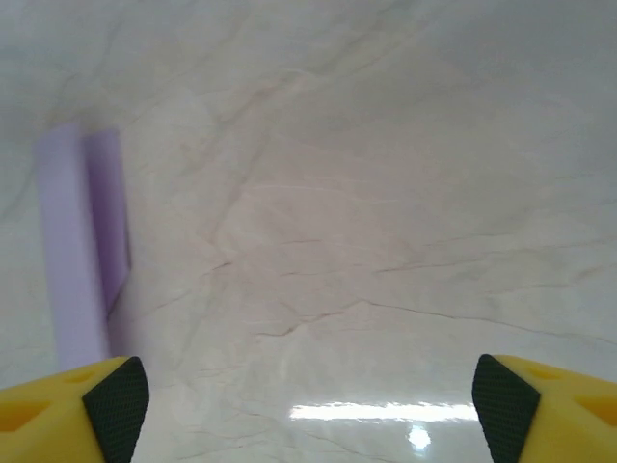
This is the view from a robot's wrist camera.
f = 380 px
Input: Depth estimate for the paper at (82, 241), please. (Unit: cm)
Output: 28.1 centimetres
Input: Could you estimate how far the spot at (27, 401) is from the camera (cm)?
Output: 7.1 centimetres
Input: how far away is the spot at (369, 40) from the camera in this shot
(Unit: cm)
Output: 17.8 centimetres
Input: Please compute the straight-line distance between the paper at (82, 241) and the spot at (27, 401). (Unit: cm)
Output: 24.0 centimetres
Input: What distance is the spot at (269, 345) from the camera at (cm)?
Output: 21.7 centimetres
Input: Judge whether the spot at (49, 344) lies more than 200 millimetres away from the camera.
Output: yep
